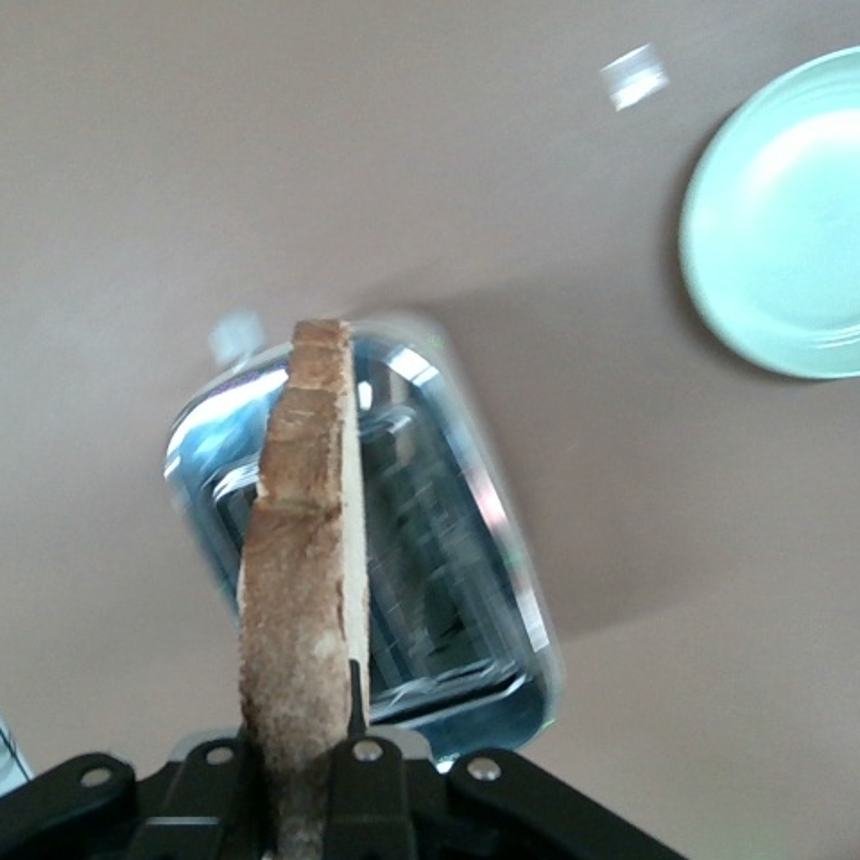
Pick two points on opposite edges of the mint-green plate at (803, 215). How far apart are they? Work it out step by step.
Actual size ≈ 19.1 cm
Opposite edges: (801, 67), (801, 375)
Size in the image = 375 - 67 = 308 px
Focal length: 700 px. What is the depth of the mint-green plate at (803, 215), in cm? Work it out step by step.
Distance = focal length · actual size / size in the image = 700 · 19.1 / 308 = 43.4 cm
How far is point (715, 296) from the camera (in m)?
0.46
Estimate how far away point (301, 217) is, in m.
0.49
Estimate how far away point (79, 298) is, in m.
0.53
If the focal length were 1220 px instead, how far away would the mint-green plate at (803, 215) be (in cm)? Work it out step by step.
Distance = focal length · actual size / size in the image = 1220 · 19.1 / 308 = 75.7 cm
